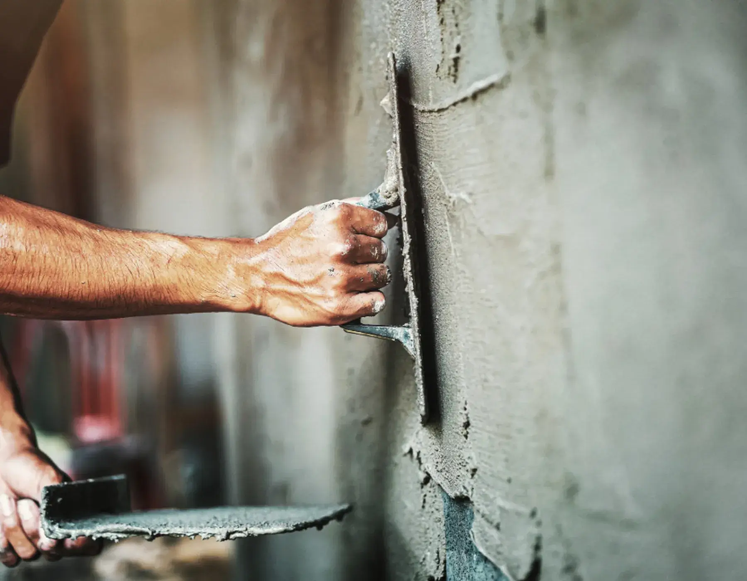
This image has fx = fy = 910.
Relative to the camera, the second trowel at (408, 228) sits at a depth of 71.5 cm.
